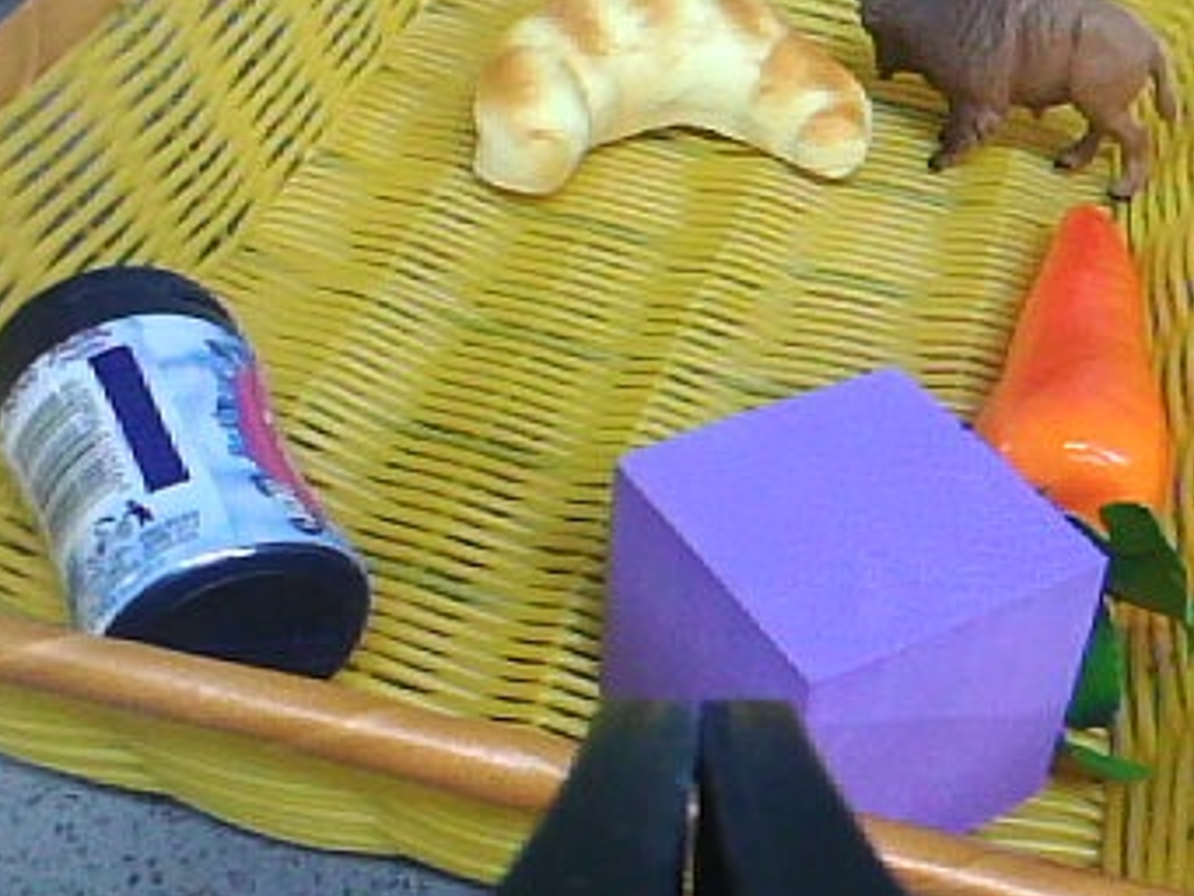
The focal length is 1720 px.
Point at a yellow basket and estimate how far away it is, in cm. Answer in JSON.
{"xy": [225, 99], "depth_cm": 41.3}
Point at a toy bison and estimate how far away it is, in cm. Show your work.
Position in the image: (1003, 36)
Edge pixels: (873, 44), (1173, 95)
Size in the image = sqrt((1173 - 873)^2 + (95 - 44)^2) = 304 px
True size ≈ 8.3 cm
Depth = focal length * true size / size in the image = 1720 * 8.3 / 304 = 47.0 cm
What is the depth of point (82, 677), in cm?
23.0
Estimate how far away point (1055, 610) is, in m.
0.281
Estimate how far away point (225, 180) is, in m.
0.412
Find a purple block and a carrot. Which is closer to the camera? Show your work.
Purple block: at (831, 551), depth ≈ 28.0 cm
Carrot: at (1073, 411), depth ≈ 34.8 cm
Comparison: 28.0 < 34.8
Closer: purple block
